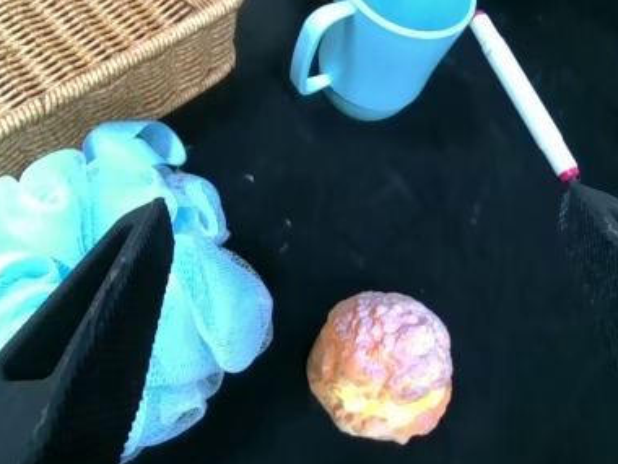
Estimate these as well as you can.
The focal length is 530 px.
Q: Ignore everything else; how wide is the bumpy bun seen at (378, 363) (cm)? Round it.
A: 7 cm
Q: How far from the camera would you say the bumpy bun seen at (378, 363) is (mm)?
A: 248 mm
